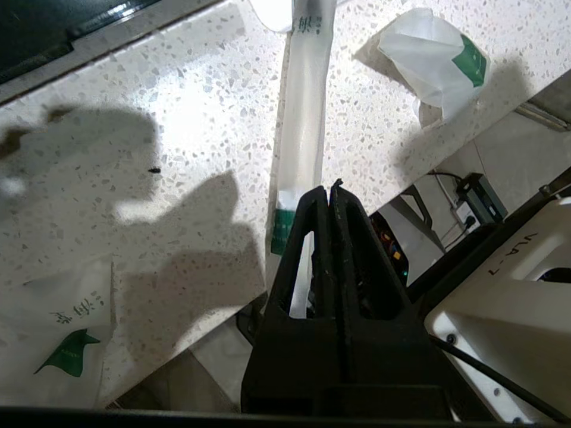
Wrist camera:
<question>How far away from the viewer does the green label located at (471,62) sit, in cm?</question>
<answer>23.4 cm</answer>
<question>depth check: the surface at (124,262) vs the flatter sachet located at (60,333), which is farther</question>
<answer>The surface at (124,262)</answer>
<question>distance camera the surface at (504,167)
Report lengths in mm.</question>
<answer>1450 mm</answer>
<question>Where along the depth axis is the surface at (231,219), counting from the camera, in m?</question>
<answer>0.238 m</answer>
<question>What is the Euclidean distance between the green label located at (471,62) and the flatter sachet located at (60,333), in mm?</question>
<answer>270 mm</answer>
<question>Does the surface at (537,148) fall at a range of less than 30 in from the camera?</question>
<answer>No</answer>
